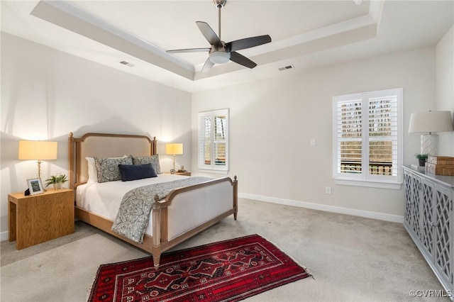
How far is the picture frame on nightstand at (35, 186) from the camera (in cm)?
283.7
